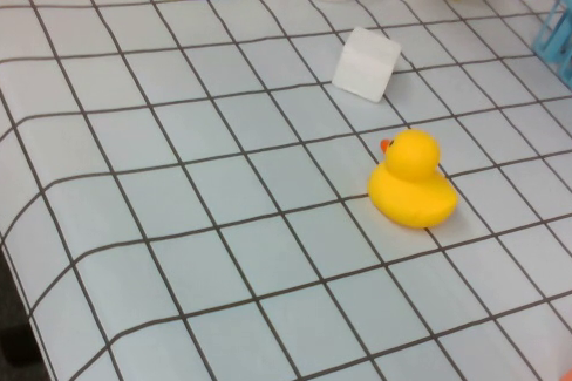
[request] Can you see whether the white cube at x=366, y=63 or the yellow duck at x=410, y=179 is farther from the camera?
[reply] The white cube.
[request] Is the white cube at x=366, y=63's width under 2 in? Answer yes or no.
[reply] Yes.
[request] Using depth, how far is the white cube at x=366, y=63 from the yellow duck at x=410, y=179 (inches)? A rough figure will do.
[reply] 4 in.
